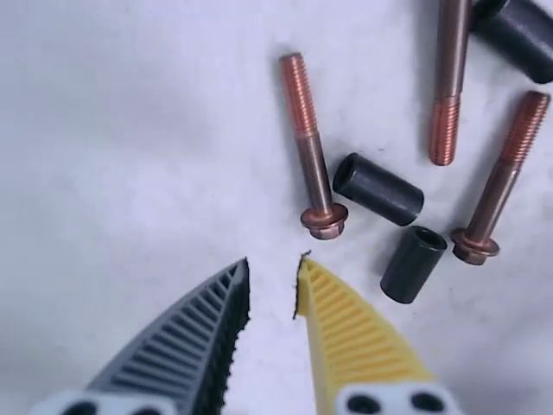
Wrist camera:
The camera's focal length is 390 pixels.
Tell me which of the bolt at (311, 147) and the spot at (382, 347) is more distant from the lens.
the bolt at (311, 147)
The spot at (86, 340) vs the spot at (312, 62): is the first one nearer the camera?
no
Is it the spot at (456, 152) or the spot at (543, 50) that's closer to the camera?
the spot at (543, 50)
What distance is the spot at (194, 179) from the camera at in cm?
16.8 cm
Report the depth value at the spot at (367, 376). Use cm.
8.3 cm
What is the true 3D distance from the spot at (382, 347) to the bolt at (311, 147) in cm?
8.4 cm
